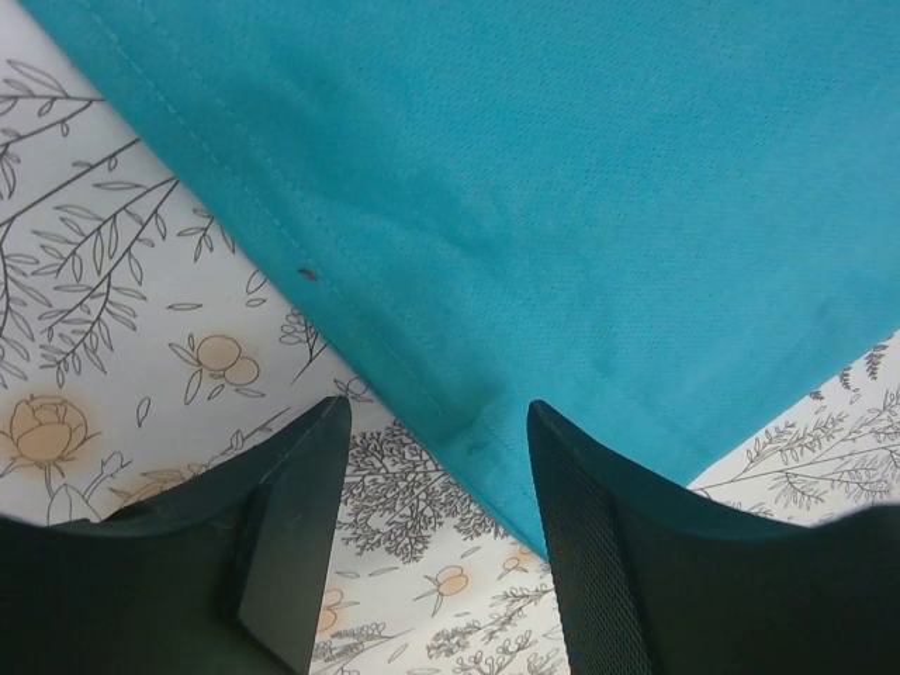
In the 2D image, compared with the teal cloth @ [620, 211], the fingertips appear lower.
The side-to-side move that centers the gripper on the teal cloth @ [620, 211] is 5.0 cm to the right.
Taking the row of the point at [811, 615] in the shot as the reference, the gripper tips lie above it.
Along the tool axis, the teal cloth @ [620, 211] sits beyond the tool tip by 4.0 cm.
